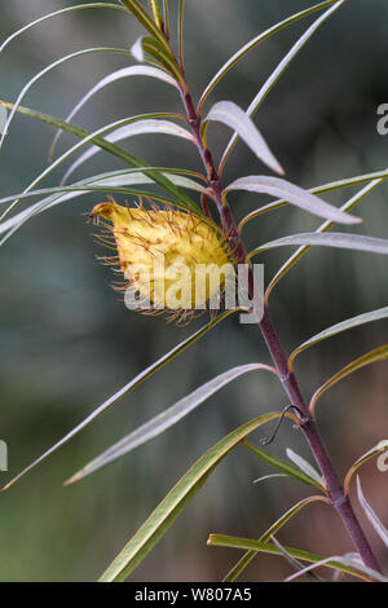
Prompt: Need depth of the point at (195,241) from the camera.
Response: 32.0 centimeters.

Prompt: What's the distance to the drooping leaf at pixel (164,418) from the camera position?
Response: 30.7 centimeters.

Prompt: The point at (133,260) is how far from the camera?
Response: 32.1 centimeters.

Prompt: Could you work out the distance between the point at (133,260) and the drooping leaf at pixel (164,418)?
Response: 5.7 centimeters.

